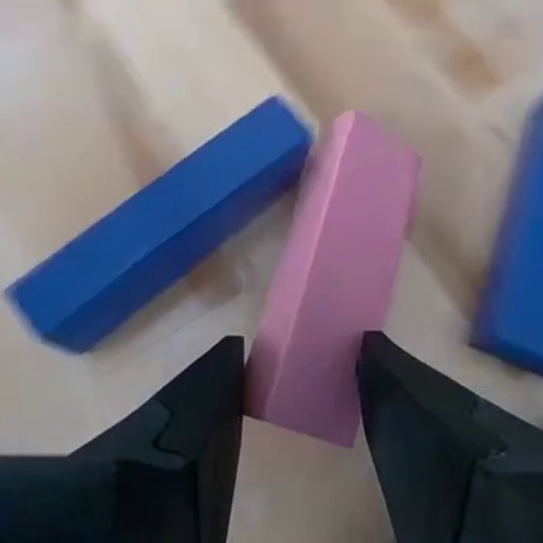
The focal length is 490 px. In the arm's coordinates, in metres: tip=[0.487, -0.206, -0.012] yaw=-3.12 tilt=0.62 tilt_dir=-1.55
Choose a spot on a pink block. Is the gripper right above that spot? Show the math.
Pink block: pixel (332, 278)
Where the gripper would land: (306, 361)
Offset right in the picture ≈ 0.005 m
Offset up in the picture ≈ 0.017 m
Picture right, in the arm's axes = (cos(yaw), sin(yaw)) = (cos(-3.12), sin(-3.12)) = (-1.000, -0.022)
Picture up, in the arm's axes = (-sin(yaw), cos(yaw)) = (0.022, -1.000)
Move = offset right * picture right + offset up * picture up = 0.005 * (-1.000, -0.022) + 0.017 * (0.022, -1.000) = (-0.005, -0.017) m
Goal = tip + move = (0.487, -0.206) + (-0.005, -0.017) = (0.482, -0.223) m
Distance to move = sqrt((-0.005)^2 + (-0.017)^2) = 0.018 m
Lined up (within 0.02 m)? 0.018 < 0.02, so yes
